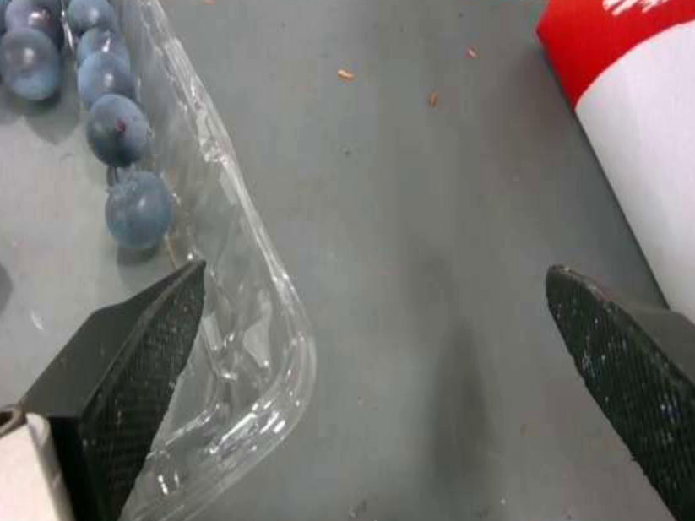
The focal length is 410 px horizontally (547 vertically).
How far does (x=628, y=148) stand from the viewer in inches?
7.55

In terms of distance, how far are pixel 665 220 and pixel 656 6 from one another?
0.227 ft

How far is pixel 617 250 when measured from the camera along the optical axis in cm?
18.9

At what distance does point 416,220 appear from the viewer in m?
0.17

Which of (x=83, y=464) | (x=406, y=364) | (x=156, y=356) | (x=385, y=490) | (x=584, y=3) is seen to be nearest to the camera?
(x=83, y=464)

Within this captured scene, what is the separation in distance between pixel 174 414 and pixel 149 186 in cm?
5.4

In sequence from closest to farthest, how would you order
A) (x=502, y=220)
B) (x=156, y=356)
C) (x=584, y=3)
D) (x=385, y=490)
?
1. (x=156, y=356)
2. (x=385, y=490)
3. (x=502, y=220)
4. (x=584, y=3)

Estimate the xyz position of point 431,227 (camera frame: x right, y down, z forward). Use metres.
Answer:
(0.035, -0.010, 0.172)

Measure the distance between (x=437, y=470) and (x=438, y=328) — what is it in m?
0.04

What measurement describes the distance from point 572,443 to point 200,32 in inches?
8.16

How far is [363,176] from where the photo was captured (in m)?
0.18

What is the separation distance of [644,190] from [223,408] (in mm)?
188

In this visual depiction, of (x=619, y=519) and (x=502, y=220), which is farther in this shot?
(x=502, y=220)

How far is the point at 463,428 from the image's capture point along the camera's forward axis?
0.13 meters

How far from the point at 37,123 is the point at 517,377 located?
0.625 ft

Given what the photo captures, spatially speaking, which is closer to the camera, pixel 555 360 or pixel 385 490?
pixel 385 490

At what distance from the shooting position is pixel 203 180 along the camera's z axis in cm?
15.7

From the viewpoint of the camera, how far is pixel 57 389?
0.232 feet

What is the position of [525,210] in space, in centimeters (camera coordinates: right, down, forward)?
(8.2, -1.7, 18.9)

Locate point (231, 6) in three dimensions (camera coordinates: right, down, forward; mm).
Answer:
(-63, -104, 220)

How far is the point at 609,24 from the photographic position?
20.4 cm

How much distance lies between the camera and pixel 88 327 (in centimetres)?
8.5

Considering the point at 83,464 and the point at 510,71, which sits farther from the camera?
the point at 510,71
